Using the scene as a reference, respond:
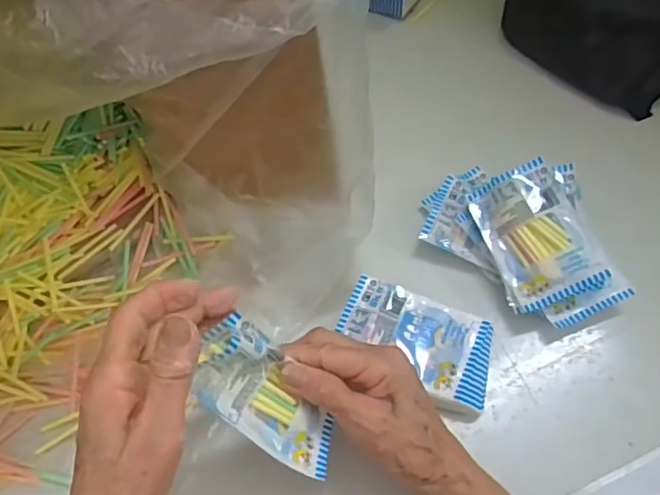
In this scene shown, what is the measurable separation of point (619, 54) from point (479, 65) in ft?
0.43

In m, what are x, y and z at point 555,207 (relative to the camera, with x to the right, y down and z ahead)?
(0.167, -0.030, 0.420)

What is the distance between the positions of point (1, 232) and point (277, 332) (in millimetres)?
250

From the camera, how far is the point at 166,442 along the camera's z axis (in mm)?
254

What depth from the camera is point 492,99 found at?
0.57 meters

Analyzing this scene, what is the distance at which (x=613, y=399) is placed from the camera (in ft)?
1.31

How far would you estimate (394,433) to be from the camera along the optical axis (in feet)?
1.03

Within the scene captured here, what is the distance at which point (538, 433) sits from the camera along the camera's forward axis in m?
0.39

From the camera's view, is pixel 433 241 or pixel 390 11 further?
pixel 390 11

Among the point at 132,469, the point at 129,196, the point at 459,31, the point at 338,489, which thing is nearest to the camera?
the point at 132,469

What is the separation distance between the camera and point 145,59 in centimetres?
29.7

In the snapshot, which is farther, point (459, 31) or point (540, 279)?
point (459, 31)

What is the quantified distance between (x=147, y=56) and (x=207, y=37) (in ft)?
0.11

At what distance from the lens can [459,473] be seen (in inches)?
12.61

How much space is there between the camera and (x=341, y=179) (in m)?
0.41

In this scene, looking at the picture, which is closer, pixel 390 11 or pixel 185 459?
pixel 185 459

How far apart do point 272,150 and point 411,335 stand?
16.8 centimetres

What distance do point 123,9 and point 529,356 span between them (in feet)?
1.15

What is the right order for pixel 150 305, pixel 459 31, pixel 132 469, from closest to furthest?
pixel 132 469 < pixel 150 305 < pixel 459 31

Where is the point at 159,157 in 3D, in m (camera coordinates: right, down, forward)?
(-0.129, -0.068, 0.428)

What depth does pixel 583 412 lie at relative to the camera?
39.4 cm

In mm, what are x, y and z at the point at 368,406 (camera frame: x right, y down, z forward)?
(22, 90, 321)

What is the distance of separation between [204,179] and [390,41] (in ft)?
0.96
